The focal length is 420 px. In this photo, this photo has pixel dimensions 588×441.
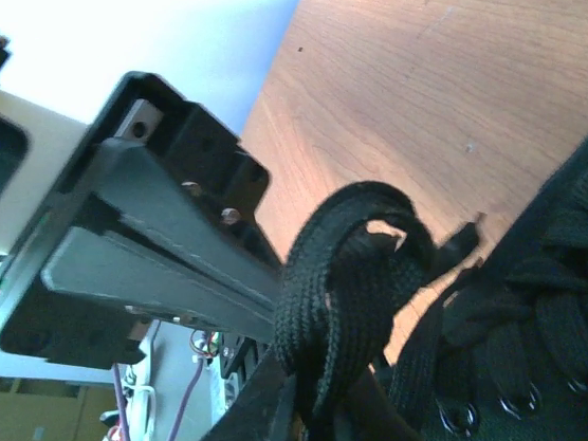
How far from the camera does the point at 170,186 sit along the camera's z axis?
0.120 m

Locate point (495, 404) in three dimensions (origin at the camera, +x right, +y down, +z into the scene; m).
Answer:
(0.051, 0.046, 0.103)

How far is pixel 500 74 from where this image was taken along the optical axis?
0.652 feet

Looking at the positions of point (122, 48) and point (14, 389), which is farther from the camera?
point (14, 389)

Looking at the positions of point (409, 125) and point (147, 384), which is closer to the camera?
point (409, 125)

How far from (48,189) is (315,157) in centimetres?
26.1

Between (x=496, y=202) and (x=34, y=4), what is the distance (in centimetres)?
64.5

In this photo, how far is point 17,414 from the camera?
8.446 ft

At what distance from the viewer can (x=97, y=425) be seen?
8.989ft

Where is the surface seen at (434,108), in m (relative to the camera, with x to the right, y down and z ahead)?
(0.083, -0.066, 0.240)

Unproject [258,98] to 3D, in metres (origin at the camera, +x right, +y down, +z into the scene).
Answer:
(-0.054, -0.186, 0.629)

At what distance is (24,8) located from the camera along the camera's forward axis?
0.556 metres

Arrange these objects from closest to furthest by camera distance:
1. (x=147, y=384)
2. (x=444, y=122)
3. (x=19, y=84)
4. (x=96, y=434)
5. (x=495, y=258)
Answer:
1. (x=495, y=258)
2. (x=444, y=122)
3. (x=19, y=84)
4. (x=147, y=384)
5. (x=96, y=434)

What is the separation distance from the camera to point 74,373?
3.097 ft

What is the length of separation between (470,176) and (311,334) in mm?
163

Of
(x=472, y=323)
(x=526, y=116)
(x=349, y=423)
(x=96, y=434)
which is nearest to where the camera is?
(x=349, y=423)

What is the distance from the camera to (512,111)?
18.7cm

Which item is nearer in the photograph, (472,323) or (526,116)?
(472,323)

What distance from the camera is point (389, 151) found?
27.1 centimetres

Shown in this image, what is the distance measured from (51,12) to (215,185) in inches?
22.26

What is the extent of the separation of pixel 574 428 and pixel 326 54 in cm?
39.7

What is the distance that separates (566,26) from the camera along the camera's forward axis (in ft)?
0.561
